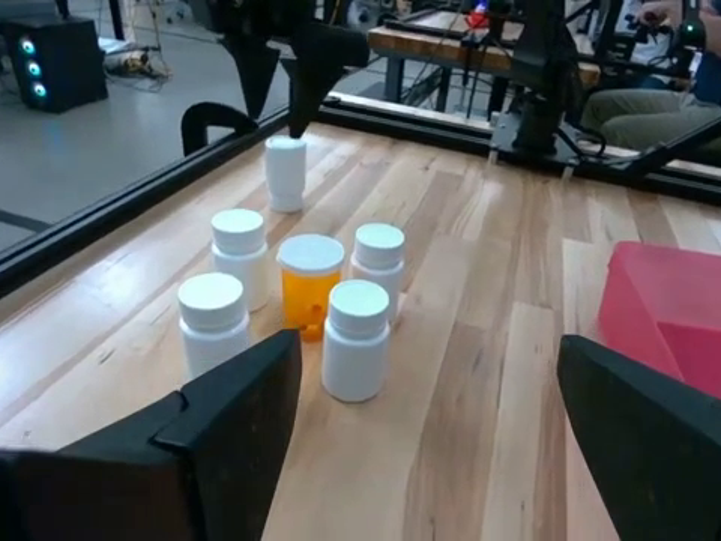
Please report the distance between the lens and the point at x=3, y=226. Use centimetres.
209.3 centimetres
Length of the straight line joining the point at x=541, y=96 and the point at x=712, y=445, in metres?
0.678 metres
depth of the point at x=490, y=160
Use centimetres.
70.4 centimetres
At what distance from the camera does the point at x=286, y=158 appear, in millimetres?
487 millimetres
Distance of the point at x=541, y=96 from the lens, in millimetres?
652 millimetres
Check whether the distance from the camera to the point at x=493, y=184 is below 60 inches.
yes
